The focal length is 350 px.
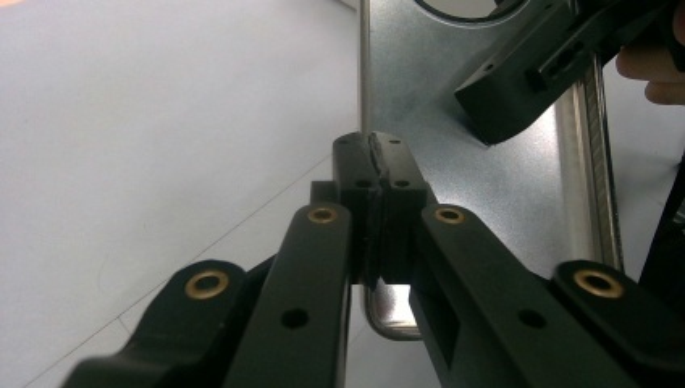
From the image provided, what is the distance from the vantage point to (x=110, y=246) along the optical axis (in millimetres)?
191

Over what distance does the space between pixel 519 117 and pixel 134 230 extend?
20.0 cm

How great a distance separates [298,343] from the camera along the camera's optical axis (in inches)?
1.81

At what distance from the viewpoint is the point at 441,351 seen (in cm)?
6.8

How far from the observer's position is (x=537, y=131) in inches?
4.58

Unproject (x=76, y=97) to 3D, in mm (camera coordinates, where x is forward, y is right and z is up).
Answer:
(249, -190, 69)

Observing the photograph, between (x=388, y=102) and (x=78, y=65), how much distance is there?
0.275 metres

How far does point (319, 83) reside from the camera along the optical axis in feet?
0.951

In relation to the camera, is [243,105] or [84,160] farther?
[243,105]

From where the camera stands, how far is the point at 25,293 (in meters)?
0.173

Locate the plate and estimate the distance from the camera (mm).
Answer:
[485,177], 112 mm

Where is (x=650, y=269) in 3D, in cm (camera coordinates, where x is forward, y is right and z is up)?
(23.5, 20.8, -5.1)

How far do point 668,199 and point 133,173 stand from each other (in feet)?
1.243

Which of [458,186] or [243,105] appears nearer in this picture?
[458,186]

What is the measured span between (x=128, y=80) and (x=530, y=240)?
0.289 metres

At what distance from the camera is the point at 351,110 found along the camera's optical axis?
0.275 metres

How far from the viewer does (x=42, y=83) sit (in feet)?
0.829
